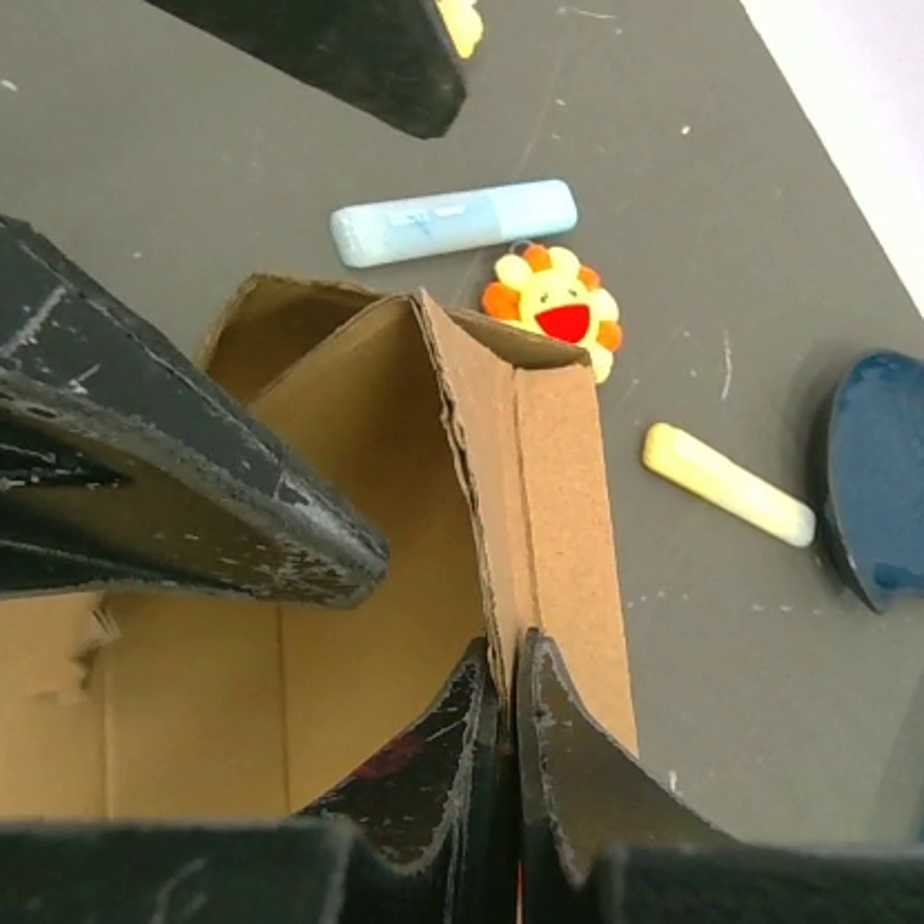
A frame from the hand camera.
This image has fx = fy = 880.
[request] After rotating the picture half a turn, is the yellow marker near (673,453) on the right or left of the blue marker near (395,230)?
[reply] left
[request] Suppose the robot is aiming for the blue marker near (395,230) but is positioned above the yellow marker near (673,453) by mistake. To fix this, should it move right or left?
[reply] left
